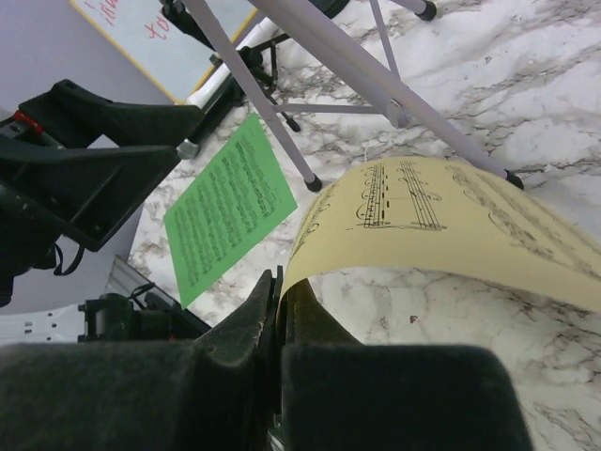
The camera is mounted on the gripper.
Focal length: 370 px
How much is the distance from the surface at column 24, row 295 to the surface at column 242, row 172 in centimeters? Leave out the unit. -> 53.5
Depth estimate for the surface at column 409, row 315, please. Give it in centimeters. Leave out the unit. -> 37.8
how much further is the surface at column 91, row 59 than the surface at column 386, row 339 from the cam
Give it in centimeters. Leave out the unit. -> 32.7
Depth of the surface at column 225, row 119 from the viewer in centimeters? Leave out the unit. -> 65.9
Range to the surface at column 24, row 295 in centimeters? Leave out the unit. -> 73.6
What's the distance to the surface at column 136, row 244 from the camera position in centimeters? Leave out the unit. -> 79.6
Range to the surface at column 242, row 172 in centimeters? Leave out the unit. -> 60.1
